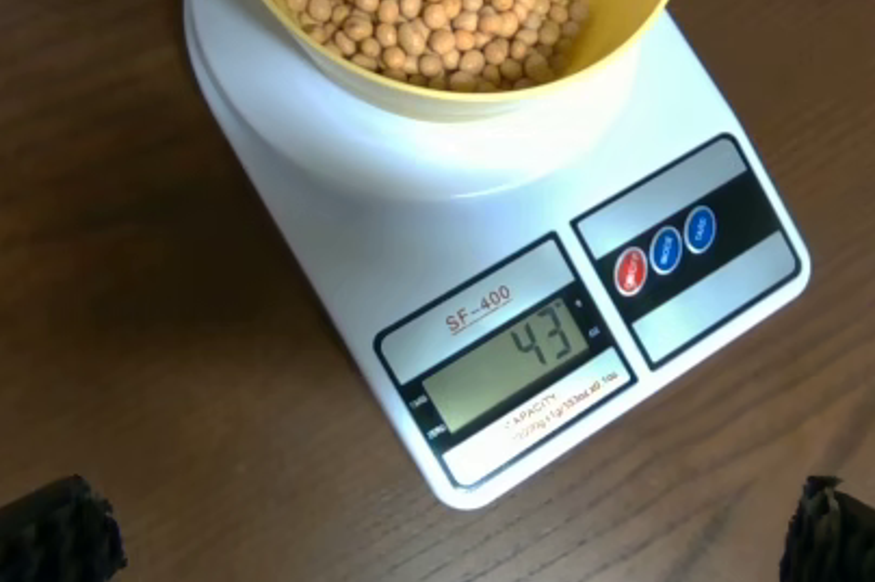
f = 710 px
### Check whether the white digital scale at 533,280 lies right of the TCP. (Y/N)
Y

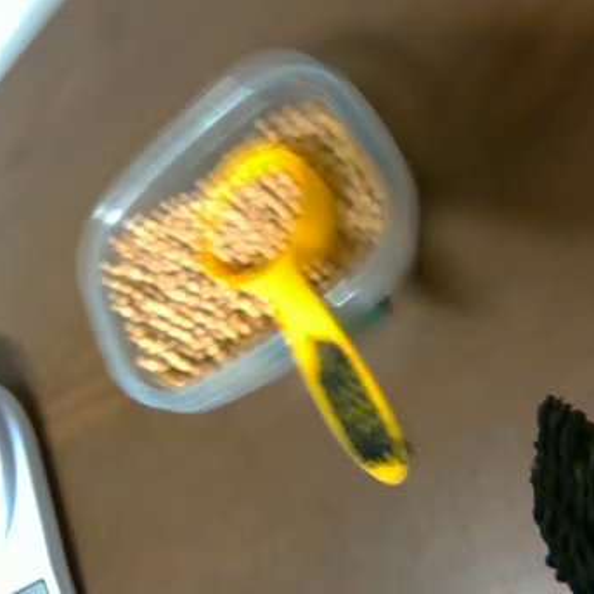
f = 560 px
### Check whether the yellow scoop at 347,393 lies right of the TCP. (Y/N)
Y

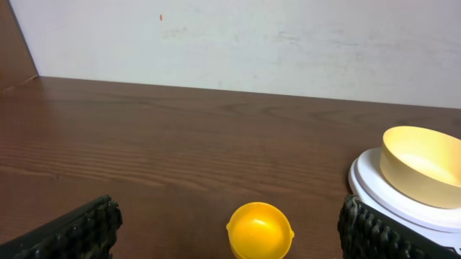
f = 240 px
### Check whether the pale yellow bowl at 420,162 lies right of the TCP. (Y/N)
Y

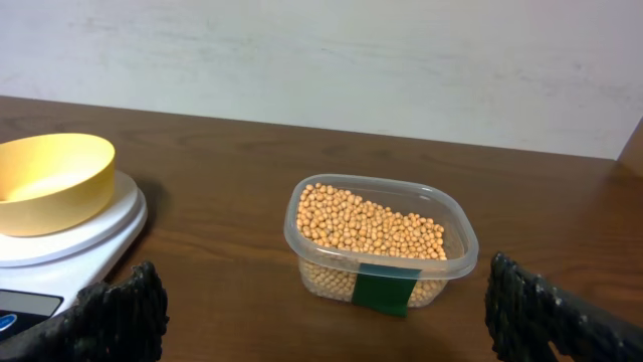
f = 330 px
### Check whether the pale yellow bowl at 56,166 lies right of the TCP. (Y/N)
N

